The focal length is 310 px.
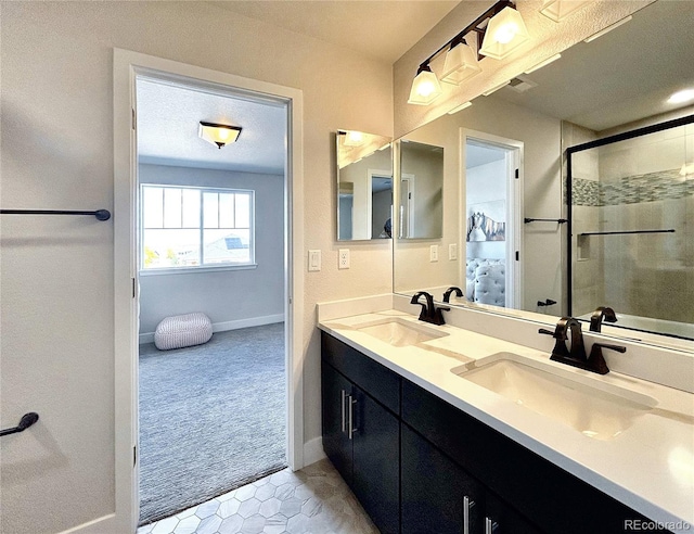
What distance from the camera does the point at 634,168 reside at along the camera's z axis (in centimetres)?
103

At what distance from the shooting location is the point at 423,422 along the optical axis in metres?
1.02

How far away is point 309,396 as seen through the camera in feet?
5.97

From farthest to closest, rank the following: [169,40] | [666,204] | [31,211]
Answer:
[169,40] → [31,211] → [666,204]

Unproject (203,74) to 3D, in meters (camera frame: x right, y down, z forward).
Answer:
(-0.69, -0.92, 1.46)

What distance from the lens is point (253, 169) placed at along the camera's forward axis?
4.61 m

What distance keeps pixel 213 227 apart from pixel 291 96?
3.47m

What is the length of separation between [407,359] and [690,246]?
926mm

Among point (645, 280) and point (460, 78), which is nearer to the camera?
point (645, 280)

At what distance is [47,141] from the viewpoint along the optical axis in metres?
1.21

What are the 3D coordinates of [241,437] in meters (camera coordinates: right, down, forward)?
(-0.71, 1.15, 2.06)

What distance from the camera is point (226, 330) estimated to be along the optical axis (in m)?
4.68

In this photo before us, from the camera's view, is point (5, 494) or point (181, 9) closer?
point (5, 494)

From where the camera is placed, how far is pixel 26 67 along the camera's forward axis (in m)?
1.18

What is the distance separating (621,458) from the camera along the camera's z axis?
61 centimetres

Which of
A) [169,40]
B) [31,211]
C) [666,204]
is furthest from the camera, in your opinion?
[169,40]

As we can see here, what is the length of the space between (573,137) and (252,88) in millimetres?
1480

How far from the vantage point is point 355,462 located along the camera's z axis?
4.85 ft

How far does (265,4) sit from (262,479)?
2.45 meters

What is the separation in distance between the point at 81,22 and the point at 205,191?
11.3 ft

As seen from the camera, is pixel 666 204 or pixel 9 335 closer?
pixel 666 204

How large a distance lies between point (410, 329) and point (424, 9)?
1.66m

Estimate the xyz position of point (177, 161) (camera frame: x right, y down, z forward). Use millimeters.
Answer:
(-2280, -1420, 4109)
